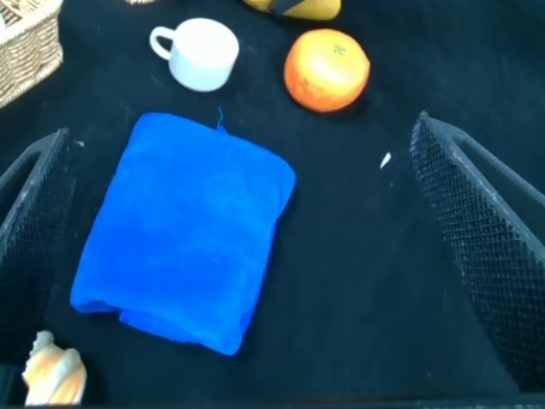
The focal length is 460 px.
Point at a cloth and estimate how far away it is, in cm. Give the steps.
Position in the image: (185, 233)
Edges: (104, 197), (270, 251)
Size in the image = sqrt((270 - 104)^2 + (251 - 197)^2) = 175 px
Actual size ≈ 11.8 cm
Distance = focal length * actual size / size in the image = 460 * 11.8 / 175 = 31.0 cm
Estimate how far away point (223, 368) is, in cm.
28.5
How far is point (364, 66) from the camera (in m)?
0.399
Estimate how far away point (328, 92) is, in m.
0.395
